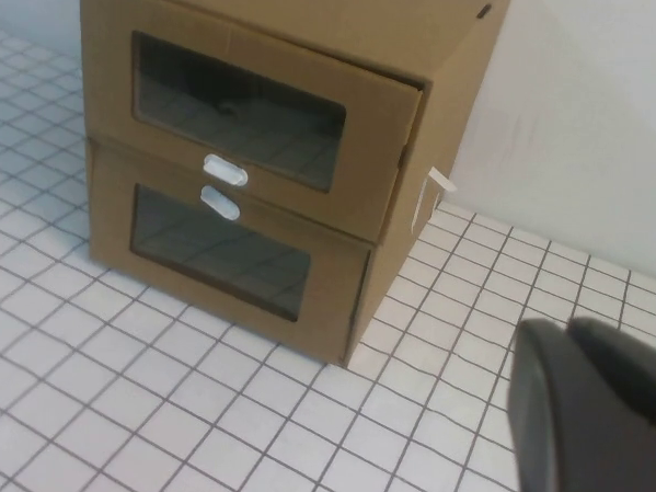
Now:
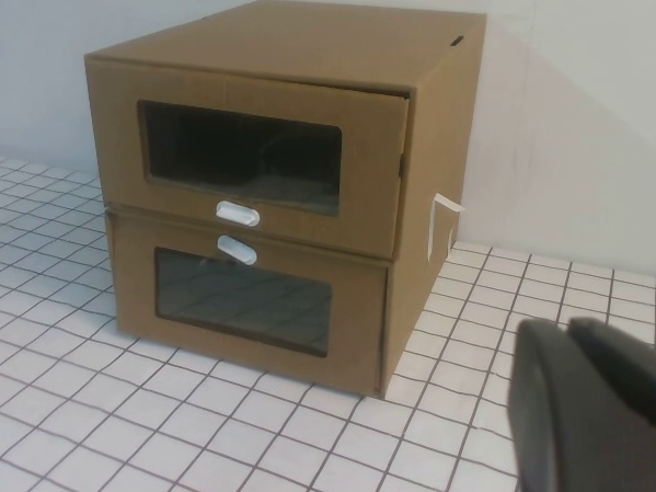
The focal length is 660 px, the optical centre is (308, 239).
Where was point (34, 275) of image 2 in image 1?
[7, 177]
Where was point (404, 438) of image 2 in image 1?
[361, 413]
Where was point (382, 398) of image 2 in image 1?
[345, 367]
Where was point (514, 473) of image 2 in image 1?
[461, 463]
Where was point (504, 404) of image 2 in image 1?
[461, 389]
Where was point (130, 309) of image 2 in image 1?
[104, 239]
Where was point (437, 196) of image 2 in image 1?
[431, 171]
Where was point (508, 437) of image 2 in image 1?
[460, 424]
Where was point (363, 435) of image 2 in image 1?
[321, 404]
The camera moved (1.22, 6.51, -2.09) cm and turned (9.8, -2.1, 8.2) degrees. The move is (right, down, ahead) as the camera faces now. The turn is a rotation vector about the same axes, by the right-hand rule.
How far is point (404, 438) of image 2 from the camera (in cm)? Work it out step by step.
In image 1: (361, 413)
Lens distortion: small
With the camera's turn undone = (361, 413) rotated by (-9.8, 2.1, -8.2) degrees = (424, 529)
Shift in y = 529 − 438 = 91 px
Pixels from centre = 529 − 239 = 290 px
Depth = (focal length × move down − pixels from centre × move ahead) / shift = (660 × 6.51 − 290 × (-2.09)) / 91 = (4296.6 − (-606.1)) / 91 = 4902.7 / 91 = 53.9 cm
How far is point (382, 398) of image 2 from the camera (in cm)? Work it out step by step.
In image 1: (345, 367)
Lens distortion: small
With the camera's turn undone = (345, 367) rotated by (-9.8, 2.1, -8.2) degrees = (399, 481)
Shift in y = 481 − 398 = 83 px
Pixels from centre = 481 − 239 = 242 px
Depth = (focal length × move down − pixels from centre × move ahead) / shift = (660 × 6.51 − 242 × (-2.09)) / 83 = (4296.6 − (-505.78)) / 83 = 4802.38 / 83 = 57.9 cm
